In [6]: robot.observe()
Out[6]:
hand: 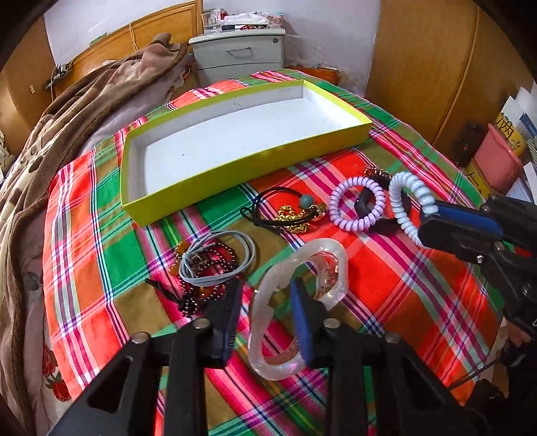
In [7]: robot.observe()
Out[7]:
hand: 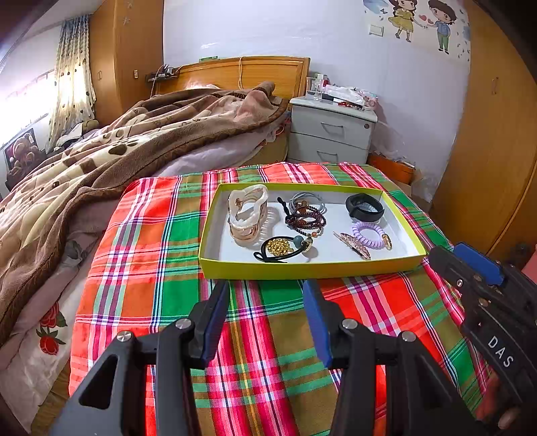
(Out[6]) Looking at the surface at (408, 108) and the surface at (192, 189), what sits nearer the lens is the surface at (192, 189).
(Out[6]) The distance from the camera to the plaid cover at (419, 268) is 143 millimetres.
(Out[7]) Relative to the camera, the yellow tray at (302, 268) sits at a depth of 203 millimetres.
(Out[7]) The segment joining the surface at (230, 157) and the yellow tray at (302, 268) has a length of 530 millimetres.
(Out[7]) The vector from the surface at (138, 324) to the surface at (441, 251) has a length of 275 millimetres.
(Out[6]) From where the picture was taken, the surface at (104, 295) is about 135 millimetres away.
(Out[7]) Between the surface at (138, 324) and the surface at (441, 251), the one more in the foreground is the surface at (441, 251).
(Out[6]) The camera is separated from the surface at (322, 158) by 210 millimetres.
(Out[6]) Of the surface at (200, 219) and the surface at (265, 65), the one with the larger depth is the surface at (265, 65).
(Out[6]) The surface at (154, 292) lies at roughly 140 millimetres from the camera.
